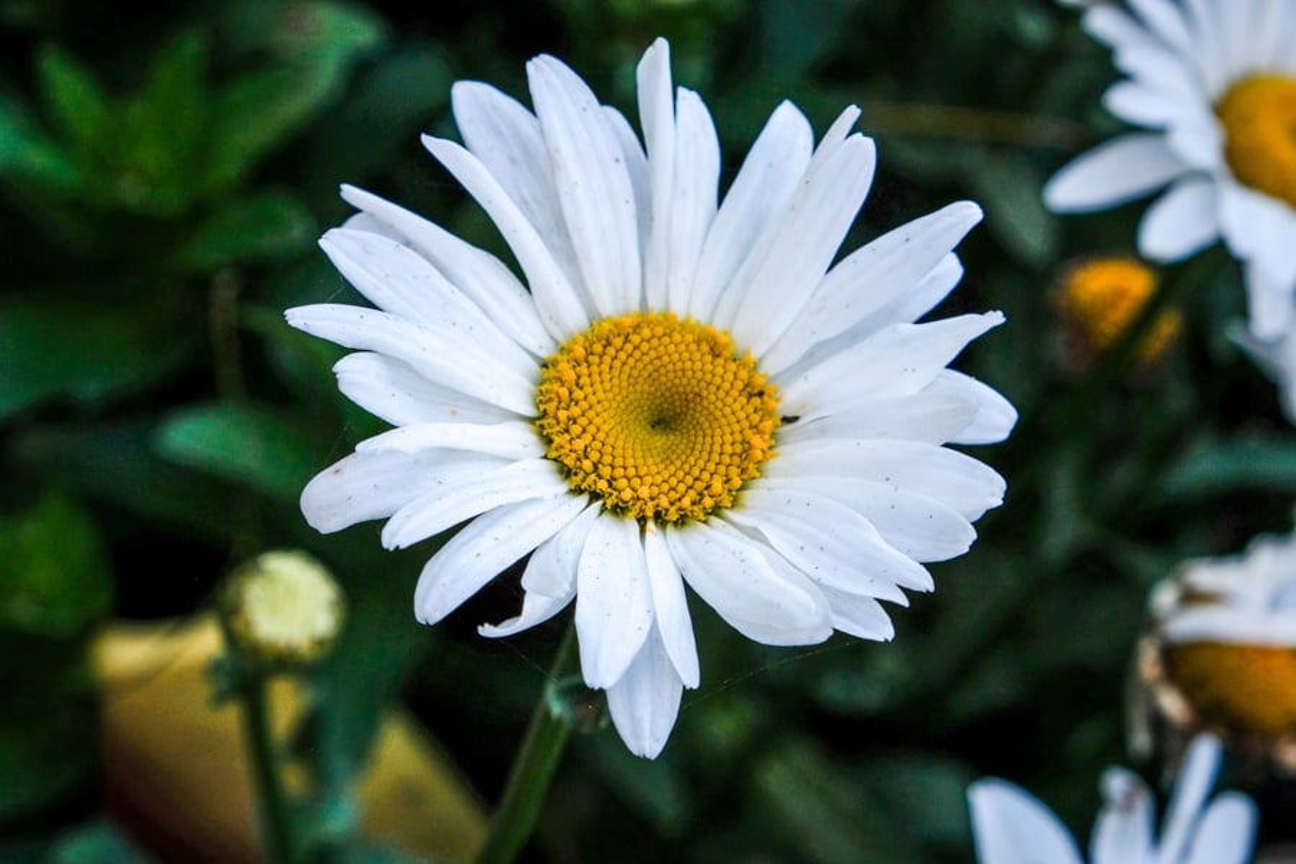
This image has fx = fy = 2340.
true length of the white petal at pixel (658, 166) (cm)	2.5
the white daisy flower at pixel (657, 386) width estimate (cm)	6.8
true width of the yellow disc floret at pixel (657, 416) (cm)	2.3
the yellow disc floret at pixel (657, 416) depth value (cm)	23.2
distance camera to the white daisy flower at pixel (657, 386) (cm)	22.9
